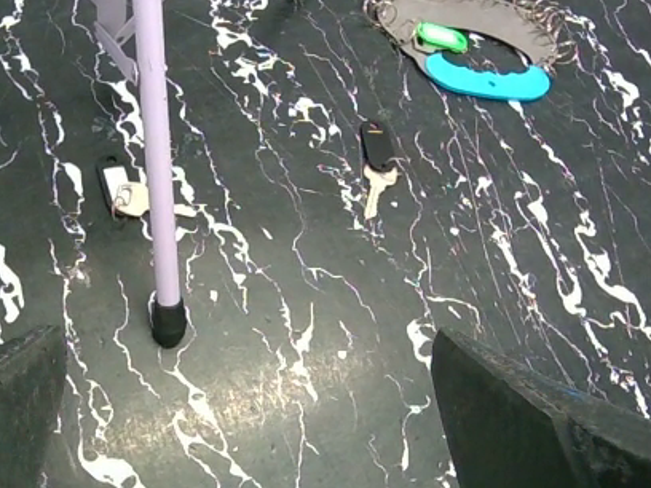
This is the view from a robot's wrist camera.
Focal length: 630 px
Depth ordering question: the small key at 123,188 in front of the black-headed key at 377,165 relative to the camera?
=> Yep
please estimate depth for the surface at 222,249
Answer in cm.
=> That's 41.2 centimeters.
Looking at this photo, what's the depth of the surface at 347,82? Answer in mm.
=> Maybe 511 millimeters.
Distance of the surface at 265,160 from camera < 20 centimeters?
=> Nope
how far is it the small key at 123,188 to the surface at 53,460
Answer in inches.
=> ~6.9 inches
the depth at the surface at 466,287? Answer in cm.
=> About 45.8 centimeters from the camera.
